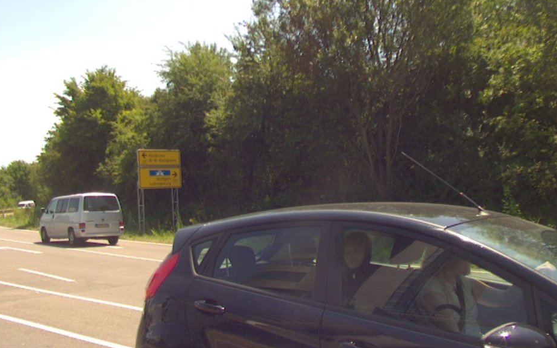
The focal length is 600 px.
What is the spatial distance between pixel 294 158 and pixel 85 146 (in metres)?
26.9

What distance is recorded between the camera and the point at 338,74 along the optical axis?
76.2 ft

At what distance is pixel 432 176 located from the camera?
21.3 meters

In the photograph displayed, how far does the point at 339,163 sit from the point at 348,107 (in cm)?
249

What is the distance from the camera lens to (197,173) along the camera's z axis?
106 ft

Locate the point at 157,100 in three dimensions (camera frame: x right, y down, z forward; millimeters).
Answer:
(-7569, -4466, 37264)

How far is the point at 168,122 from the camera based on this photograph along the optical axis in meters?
32.6

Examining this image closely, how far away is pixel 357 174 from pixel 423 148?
4587 millimetres

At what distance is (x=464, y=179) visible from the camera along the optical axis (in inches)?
806

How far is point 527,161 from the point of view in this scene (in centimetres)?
1940

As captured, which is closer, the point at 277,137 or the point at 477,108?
the point at 477,108

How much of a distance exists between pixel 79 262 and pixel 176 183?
46.8 ft

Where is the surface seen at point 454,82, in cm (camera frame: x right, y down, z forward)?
(678, -342, 2384)

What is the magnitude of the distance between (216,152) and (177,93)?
3693 millimetres

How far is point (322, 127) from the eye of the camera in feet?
79.7

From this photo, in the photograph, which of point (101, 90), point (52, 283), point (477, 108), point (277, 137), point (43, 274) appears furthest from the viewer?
point (101, 90)

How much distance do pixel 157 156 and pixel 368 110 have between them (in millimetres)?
11007

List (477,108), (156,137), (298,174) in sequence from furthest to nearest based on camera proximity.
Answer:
1. (156,137)
2. (298,174)
3. (477,108)

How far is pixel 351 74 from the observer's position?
22.4 meters

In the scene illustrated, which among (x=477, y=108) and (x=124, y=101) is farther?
(x=124, y=101)

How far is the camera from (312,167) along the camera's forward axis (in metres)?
26.0

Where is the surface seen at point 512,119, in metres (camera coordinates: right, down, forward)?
(7.28, -1.64, 19.29)

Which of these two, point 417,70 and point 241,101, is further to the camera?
point 241,101
